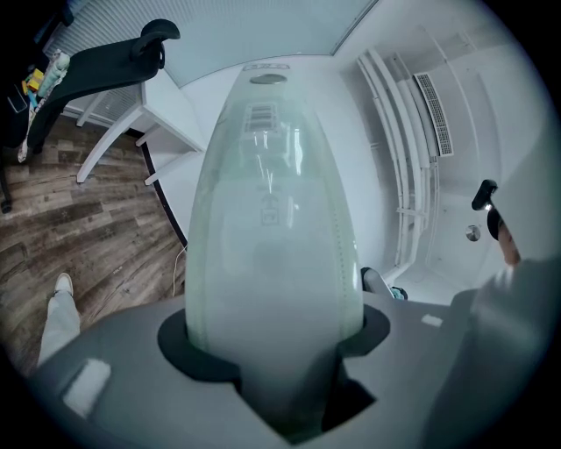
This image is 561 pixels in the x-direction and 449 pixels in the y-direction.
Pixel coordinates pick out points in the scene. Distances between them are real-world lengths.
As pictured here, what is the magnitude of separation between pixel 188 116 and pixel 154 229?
1087mm

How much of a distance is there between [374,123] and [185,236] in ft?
9.004

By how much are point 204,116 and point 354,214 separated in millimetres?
2012

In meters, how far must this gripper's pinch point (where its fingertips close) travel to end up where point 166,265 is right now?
1.451

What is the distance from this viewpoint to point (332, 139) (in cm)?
125.7

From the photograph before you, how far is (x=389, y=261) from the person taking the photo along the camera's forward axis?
1.864 m

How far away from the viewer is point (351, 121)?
48.33 inches

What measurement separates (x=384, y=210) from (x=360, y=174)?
0.674 metres

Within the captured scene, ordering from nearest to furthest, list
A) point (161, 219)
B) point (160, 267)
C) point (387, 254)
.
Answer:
point (160, 267)
point (161, 219)
point (387, 254)

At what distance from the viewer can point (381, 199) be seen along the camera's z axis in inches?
60.24

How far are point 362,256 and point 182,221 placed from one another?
2.371 metres

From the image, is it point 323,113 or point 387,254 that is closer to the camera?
point 323,113

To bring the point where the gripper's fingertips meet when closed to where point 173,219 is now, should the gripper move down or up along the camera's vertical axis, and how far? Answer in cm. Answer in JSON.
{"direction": "up", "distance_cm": 9.4}

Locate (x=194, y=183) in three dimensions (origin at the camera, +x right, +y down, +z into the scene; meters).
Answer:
(-0.864, -0.408, 1.198)

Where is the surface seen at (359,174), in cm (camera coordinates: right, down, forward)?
(98.5, -59.6, 139.7)

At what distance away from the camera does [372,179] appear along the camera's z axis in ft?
4.725

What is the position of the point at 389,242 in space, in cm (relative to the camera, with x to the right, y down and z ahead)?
(179.0, 30.9, 174.8)

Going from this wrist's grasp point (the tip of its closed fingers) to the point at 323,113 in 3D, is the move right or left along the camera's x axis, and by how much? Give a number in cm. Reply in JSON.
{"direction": "right", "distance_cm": 48.5}

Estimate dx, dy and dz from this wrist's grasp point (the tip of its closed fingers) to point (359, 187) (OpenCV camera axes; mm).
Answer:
(988, -495, 1327)

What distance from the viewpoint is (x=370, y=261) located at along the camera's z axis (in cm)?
176.5

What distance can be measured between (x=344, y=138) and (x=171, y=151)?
1.881 meters

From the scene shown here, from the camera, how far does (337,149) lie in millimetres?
1291

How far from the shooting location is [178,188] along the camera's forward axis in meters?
1.180

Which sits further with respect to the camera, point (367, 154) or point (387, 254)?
point (387, 254)

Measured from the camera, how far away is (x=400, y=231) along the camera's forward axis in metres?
1.486

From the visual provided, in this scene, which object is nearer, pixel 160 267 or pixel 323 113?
pixel 160 267

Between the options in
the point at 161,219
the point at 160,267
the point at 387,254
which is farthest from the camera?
the point at 387,254
